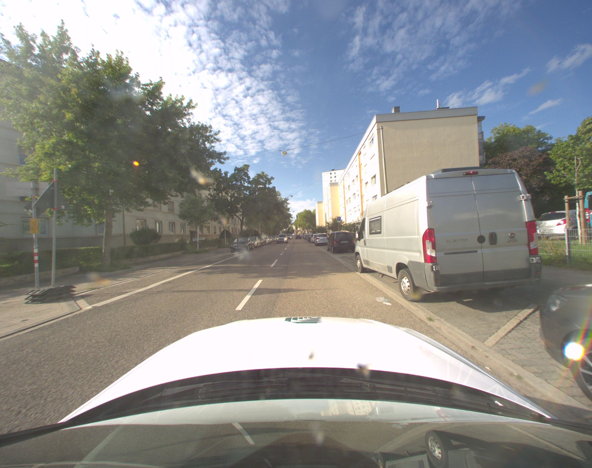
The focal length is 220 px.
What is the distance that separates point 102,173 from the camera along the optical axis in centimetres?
941

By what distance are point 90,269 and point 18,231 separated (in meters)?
15.3

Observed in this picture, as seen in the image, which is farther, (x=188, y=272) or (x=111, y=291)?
(x=188, y=272)

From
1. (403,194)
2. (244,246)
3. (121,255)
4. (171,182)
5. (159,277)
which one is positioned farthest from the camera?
(244,246)

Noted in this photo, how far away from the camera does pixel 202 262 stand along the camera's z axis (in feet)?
45.6

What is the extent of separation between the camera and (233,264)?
11.6 meters

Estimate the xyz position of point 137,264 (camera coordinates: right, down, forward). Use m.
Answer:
(-10.45, 2.00, 14.19)

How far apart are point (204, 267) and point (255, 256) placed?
15.9 feet

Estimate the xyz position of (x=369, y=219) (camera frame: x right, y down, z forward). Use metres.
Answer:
(2.11, -0.40, 6.72)

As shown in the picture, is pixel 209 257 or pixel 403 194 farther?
pixel 209 257

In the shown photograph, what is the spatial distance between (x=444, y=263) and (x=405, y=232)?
886mm

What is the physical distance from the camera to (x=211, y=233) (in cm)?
4660

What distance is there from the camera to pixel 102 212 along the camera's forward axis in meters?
12.5

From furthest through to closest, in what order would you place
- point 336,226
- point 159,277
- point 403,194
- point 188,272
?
point 336,226
point 188,272
point 159,277
point 403,194

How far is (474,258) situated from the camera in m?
3.98

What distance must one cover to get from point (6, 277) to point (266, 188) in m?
33.0

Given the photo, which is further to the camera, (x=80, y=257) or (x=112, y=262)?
(x=112, y=262)

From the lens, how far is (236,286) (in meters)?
6.51

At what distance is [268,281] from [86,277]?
884 cm

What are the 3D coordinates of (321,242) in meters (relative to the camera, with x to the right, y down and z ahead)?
(2.48, 1.12, 26.10)

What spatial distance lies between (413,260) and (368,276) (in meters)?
3.18

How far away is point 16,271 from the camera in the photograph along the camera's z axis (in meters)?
8.66

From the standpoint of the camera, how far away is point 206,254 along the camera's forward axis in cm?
2097
